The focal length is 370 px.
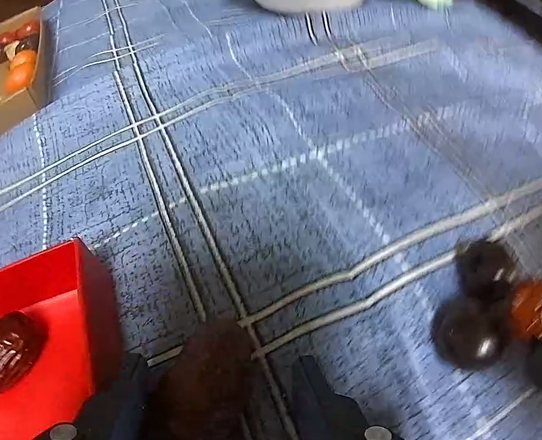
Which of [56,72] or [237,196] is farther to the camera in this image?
[56,72]

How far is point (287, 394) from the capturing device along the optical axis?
4.80 inches

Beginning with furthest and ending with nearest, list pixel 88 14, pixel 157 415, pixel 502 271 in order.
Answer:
pixel 88 14, pixel 502 271, pixel 157 415

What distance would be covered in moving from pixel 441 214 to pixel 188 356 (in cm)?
13.2

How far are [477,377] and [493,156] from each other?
0.431 feet

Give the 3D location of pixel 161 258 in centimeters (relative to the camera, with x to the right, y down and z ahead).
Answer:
(-4.9, 1.7, 16.0)

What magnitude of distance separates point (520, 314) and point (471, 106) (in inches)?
6.69

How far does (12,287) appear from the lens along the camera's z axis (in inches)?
5.14

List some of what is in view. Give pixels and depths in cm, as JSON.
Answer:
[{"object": "brown date", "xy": [205, 382], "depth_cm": 10.6}]

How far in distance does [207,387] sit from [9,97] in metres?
0.250

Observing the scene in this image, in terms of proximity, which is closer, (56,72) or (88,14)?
(56,72)

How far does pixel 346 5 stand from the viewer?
294 mm

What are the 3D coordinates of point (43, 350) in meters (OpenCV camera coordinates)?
(-0.100, 0.056, 0.132)

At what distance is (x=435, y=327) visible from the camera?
0.437 ft

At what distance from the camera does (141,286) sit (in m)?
0.152

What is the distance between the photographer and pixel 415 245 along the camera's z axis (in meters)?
0.156

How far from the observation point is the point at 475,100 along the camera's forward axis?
0.223 metres

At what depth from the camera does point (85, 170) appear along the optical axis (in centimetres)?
20.1
